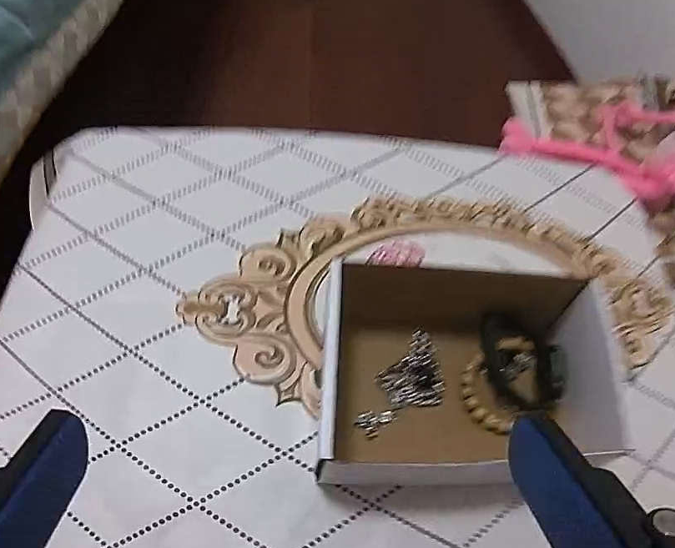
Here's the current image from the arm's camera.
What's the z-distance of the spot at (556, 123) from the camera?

87.3 cm

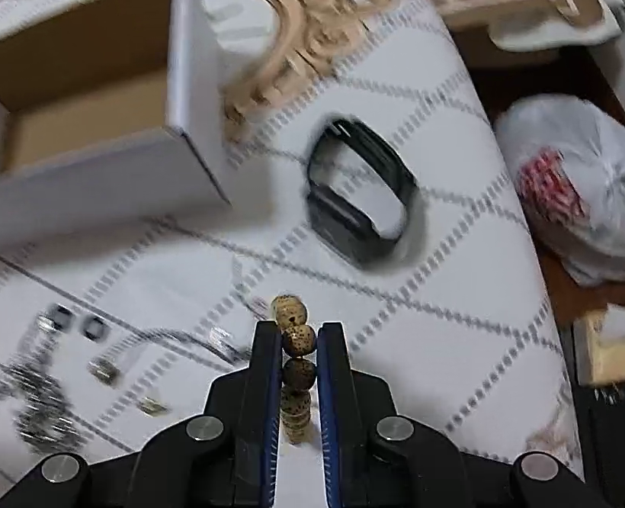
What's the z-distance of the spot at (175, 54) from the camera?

19.0 cm

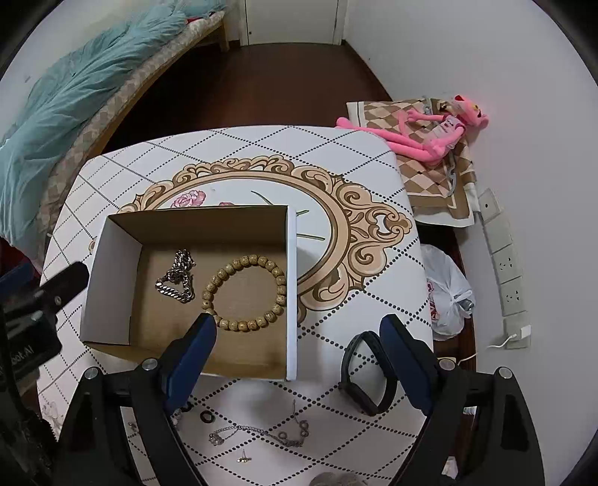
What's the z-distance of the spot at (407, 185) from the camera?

54.6 cm

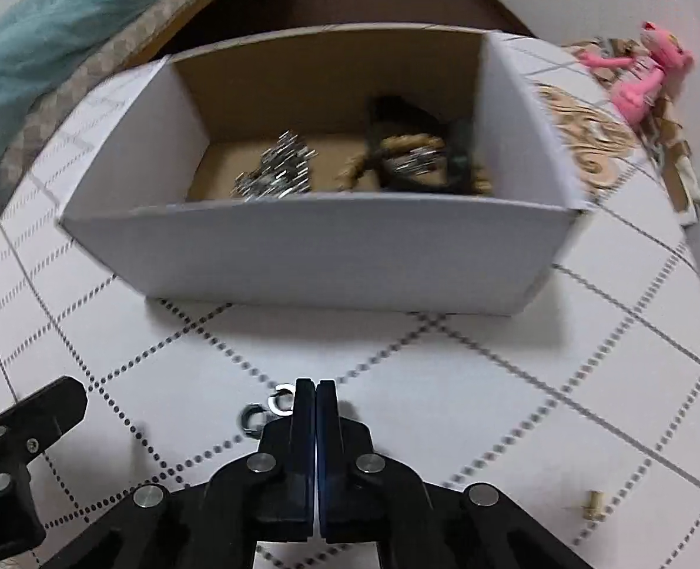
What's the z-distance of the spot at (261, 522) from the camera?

6.3 cm

